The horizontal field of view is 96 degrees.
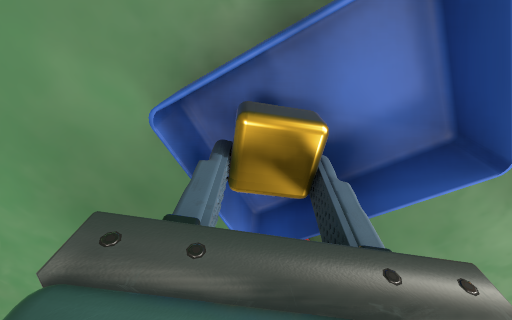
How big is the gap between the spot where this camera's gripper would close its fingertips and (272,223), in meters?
0.071

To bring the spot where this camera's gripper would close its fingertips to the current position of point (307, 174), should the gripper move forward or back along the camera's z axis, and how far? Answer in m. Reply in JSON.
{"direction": "back", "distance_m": 0.023}

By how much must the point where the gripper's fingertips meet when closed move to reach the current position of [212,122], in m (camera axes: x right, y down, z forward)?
(-0.043, -0.029, 0.027)

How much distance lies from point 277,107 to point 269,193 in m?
0.050

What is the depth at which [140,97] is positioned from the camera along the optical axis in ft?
0.572

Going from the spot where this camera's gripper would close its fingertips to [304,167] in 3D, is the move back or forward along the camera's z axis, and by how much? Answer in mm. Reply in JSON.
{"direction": "back", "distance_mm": 25}

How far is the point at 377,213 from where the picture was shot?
6.21 inches

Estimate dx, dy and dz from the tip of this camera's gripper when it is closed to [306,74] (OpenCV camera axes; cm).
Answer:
(2.5, -5.9, 0.7)

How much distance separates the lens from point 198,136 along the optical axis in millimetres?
178

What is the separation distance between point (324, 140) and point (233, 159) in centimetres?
4.9

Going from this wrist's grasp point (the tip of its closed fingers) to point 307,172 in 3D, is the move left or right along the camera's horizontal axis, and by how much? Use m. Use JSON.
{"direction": "right", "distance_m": 0.019}

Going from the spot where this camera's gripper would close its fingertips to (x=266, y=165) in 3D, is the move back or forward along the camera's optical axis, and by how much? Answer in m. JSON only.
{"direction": "back", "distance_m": 0.026}

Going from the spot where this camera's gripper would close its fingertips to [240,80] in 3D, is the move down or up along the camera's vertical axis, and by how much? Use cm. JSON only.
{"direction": "up", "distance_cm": 5.6}

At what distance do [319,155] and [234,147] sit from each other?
46mm

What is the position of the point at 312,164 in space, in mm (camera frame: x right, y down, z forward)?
(31, 2, 127)

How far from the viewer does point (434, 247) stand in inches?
9.47

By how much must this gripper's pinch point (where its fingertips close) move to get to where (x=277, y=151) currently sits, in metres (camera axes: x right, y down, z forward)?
(0.002, -0.005, -0.030)

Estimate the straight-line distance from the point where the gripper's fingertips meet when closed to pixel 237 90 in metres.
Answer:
0.057

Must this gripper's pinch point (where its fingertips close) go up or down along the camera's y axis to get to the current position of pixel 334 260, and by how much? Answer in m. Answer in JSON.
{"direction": "down", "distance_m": 0.026}

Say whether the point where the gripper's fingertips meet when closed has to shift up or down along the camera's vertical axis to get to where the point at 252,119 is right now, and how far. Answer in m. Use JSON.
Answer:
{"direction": "up", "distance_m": 0.020}
